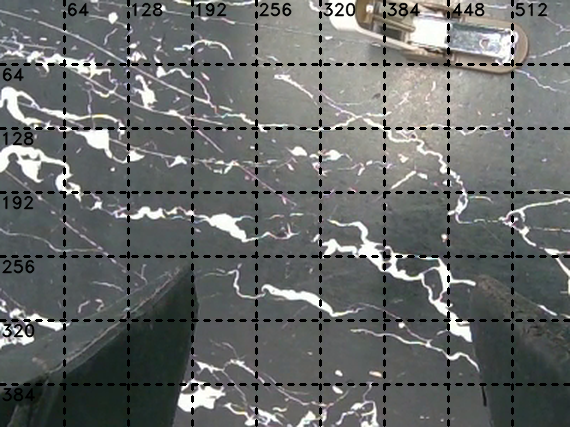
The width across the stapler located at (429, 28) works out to 3.0 centimetres.
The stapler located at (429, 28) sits 29.1 centimetres from the camera.
